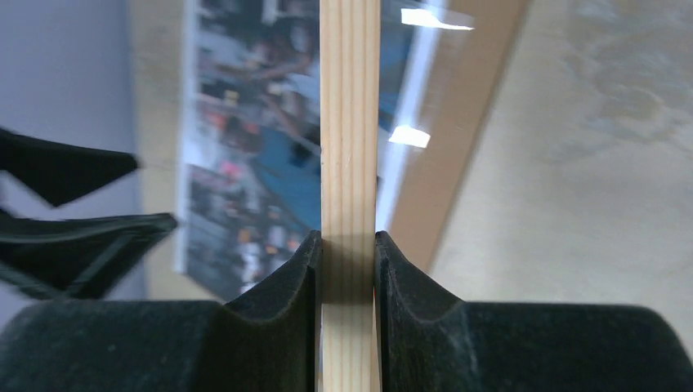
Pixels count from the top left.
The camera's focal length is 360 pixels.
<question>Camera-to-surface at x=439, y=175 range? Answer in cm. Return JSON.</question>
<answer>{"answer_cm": 28.5}</answer>
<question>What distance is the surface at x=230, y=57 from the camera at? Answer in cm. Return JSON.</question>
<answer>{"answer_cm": 38.1}</answer>
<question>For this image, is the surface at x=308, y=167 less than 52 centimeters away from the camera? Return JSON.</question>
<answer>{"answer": true}</answer>
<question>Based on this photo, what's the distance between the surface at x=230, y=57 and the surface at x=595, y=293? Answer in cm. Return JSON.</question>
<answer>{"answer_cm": 39.7}</answer>
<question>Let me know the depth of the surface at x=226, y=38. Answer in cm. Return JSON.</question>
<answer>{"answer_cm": 37.8}</answer>
